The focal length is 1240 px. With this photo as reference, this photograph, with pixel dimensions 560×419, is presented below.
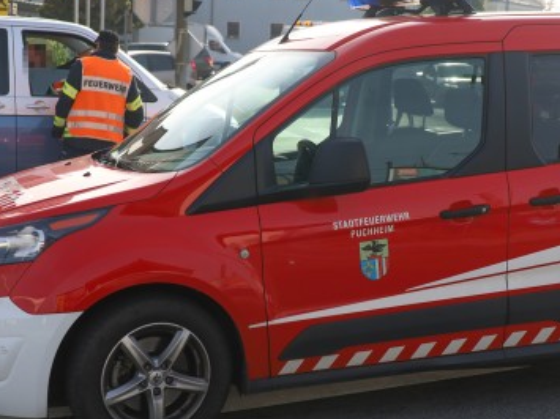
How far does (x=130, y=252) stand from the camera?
15.9 feet

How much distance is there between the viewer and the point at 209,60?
3969 cm

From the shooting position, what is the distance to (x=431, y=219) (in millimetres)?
5305

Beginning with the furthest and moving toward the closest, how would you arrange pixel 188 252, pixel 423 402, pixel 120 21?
pixel 120 21, pixel 423 402, pixel 188 252

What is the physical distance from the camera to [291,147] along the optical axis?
5182 millimetres

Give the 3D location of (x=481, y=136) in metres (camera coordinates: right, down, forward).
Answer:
(0.90, -0.33, 5.50)

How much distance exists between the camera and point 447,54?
553 centimetres

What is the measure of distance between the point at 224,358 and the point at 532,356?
1476 mm

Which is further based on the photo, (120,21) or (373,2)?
(120,21)

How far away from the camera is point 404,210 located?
526 cm

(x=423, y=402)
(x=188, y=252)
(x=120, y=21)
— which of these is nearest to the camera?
(x=188, y=252)

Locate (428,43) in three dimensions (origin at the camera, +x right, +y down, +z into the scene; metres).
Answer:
(0.67, -0.75, 5.53)

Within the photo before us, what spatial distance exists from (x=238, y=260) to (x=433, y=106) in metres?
1.17

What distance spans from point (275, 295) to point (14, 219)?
1088 millimetres

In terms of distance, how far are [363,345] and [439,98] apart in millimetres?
1153

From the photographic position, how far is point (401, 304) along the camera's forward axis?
529 cm

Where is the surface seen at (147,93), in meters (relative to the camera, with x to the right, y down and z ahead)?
(-1.22, -1.06, 11.35)

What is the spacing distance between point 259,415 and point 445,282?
3.45ft

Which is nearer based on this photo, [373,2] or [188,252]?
[188,252]

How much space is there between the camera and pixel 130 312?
489cm

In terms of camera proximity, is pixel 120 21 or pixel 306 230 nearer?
pixel 306 230

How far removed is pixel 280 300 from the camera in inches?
201

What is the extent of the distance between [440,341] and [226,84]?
161 centimetres
